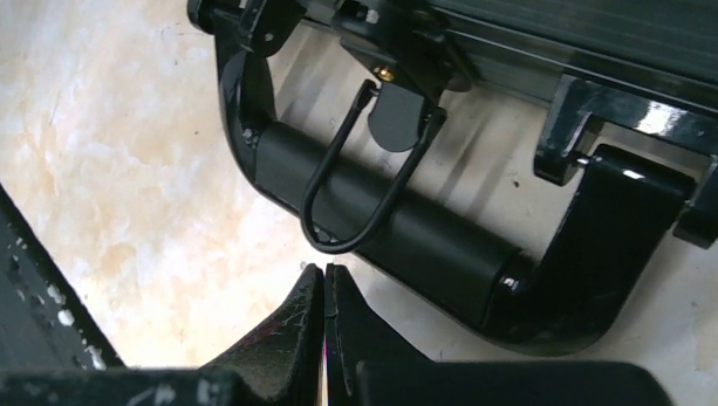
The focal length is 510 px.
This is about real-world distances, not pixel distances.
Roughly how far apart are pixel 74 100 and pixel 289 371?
0.25 m

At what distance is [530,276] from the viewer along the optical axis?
0.11 m

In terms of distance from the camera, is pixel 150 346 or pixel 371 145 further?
pixel 150 346

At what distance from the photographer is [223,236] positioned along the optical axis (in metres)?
0.20

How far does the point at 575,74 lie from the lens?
9.4 centimetres

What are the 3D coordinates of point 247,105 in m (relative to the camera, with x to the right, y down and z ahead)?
(-0.036, -0.032, 0.164)

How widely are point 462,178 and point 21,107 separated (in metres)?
0.27

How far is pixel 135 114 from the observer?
23.5 centimetres

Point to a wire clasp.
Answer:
[367,183]

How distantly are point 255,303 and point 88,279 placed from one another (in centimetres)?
10.3

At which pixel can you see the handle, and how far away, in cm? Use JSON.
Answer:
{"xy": [432, 241], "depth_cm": 13.1}

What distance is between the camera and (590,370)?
0.03 metres

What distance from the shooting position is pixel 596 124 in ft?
0.32

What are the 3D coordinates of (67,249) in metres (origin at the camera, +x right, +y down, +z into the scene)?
(-0.145, 0.023, 0.245)

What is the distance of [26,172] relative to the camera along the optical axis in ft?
0.91

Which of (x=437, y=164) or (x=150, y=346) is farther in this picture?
(x=150, y=346)

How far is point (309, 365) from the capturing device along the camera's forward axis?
0.260 feet

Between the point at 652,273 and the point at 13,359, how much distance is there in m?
0.28

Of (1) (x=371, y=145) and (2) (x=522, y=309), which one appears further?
(1) (x=371, y=145)
